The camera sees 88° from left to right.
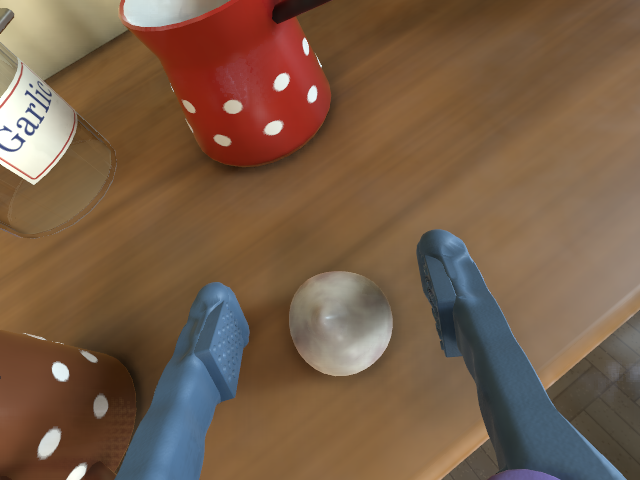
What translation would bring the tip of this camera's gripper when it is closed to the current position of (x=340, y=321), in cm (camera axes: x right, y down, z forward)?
(0.5, 1.0, -1.1)

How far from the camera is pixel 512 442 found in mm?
56

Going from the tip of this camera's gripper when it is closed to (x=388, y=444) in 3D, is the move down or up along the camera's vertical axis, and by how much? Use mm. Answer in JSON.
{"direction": "down", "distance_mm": 62}

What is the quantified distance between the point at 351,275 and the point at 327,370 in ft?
0.129

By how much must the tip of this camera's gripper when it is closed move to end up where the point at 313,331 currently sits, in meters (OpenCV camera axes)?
(-0.006, 0.015, -0.008)

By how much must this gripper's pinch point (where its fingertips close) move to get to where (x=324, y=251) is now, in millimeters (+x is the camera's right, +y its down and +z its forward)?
(-1, -14, 45)

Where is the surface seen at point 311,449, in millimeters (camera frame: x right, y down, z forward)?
(-4, 87, 138)

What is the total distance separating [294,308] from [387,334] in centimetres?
3.9

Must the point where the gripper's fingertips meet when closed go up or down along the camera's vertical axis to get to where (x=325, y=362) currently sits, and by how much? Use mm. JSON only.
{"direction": "down", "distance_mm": 28}

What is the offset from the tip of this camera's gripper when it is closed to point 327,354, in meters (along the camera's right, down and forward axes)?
(0.000, 0.024, -0.008)

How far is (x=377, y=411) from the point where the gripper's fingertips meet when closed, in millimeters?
56

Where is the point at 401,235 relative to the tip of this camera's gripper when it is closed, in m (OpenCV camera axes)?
(0.040, -0.022, 0.039)

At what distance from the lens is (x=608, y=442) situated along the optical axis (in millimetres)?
760

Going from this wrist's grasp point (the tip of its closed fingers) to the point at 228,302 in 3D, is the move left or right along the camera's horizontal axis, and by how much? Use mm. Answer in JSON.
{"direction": "left", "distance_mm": 39}

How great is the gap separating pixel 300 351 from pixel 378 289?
41 millimetres

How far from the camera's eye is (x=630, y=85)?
0.184 m

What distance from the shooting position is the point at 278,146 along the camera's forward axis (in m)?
0.207

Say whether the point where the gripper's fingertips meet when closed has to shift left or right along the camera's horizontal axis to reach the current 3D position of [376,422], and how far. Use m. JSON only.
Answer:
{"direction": "right", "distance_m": 0.020}

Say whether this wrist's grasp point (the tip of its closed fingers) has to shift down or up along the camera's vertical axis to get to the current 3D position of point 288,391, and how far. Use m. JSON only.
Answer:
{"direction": "down", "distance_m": 0.049}

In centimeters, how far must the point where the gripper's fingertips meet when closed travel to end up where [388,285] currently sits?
4.2
